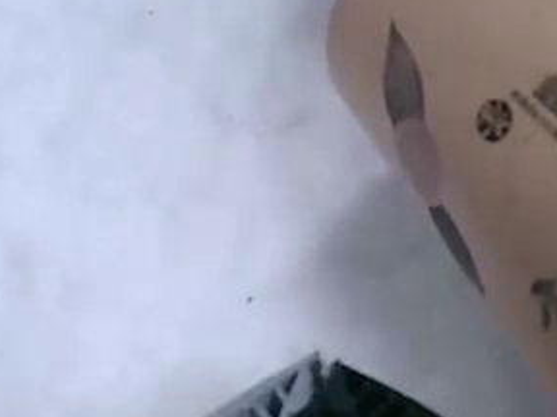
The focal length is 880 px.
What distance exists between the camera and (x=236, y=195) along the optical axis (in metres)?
0.160

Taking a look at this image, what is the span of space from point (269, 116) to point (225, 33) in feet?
0.065

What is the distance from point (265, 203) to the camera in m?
0.158

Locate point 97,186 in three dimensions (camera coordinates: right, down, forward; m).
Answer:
(-0.034, -0.004, 0.167)

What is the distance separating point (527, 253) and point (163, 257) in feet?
0.261

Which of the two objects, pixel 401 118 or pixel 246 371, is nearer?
pixel 401 118

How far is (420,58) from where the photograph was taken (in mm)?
112

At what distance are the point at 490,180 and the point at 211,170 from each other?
2.80 inches

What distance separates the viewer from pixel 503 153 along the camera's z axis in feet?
0.329

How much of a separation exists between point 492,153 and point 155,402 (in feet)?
0.263

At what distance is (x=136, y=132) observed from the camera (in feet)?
0.553

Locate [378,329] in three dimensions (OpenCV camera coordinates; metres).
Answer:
(0.017, 0.020, 0.148)

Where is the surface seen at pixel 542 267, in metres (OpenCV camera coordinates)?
(0.029, 0.007, 0.096)

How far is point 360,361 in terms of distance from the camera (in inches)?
5.77

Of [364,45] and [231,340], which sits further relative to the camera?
[231,340]

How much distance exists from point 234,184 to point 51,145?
0.124 feet

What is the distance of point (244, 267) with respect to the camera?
0.156 m

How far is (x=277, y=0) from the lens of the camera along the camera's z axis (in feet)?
0.552

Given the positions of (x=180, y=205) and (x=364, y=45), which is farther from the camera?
(x=180, y=205)

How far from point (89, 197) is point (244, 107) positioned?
0.109ft

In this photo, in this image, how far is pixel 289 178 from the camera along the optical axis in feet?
0.520
